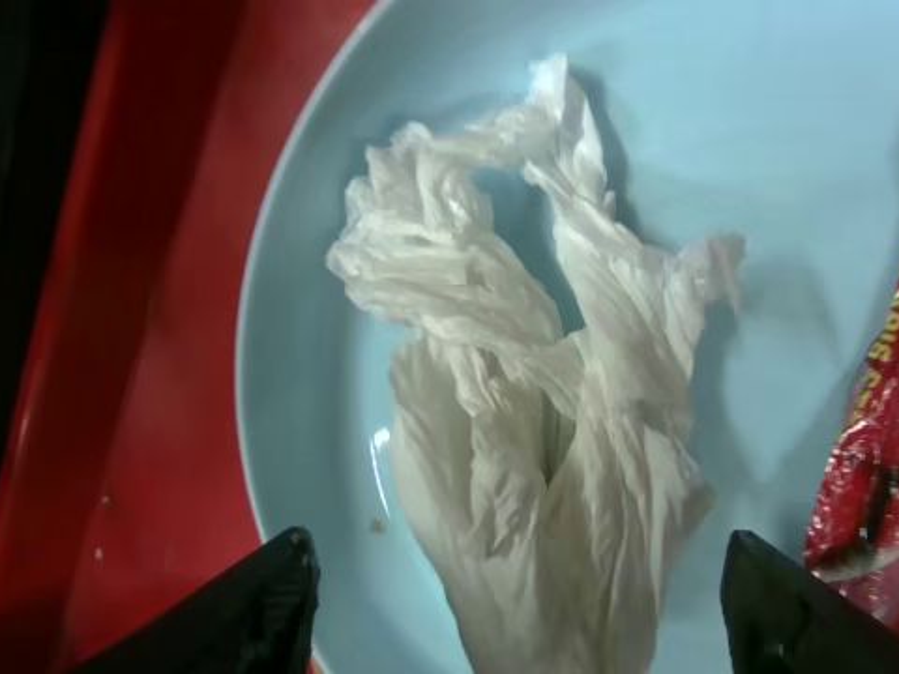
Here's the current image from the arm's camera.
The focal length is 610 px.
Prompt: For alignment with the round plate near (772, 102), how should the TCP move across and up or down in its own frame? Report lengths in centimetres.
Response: right 4.0, then up 6.5

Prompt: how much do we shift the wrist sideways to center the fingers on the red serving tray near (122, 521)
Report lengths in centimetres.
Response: left 10.1

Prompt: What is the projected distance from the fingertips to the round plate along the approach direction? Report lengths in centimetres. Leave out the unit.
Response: 3.0

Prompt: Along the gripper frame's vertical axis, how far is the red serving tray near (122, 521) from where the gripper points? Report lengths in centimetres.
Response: down 3.6

